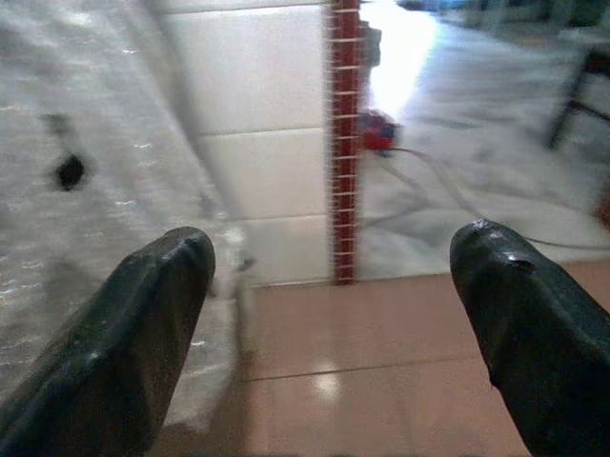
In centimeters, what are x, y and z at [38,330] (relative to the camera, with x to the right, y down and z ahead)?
(-13.4, 5.2, 19.4)

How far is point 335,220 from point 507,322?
872 millimetres

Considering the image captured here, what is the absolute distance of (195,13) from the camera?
656 mm

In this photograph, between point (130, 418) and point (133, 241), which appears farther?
point (133, 241)

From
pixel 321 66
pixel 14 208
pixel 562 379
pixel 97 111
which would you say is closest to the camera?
pixel 562 379

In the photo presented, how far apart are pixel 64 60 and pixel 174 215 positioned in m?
0.113

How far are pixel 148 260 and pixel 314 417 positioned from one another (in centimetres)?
85.9

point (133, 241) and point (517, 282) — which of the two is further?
point (133, 241)

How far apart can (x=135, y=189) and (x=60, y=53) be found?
0.263ft

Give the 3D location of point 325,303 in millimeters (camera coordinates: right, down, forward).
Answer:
(54, 205, 1036)

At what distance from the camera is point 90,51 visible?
0.742ft

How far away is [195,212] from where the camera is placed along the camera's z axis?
0.305m

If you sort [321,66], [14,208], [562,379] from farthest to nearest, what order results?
[321,66] → [14,208] → [562,379]

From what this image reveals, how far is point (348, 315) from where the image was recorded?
100.4 cm

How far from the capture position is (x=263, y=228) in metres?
0.940

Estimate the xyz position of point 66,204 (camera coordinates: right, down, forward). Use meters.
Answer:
(-0.120, -0.011, 0.193)

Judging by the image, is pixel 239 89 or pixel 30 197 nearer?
pixel 30 197

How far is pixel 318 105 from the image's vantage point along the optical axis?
2.547 ft

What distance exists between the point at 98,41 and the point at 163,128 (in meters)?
0.064

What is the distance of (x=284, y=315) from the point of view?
1009 millimetres

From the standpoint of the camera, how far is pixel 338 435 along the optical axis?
807 mm

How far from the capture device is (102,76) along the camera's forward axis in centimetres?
22.9

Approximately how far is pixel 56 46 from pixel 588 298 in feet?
0.820
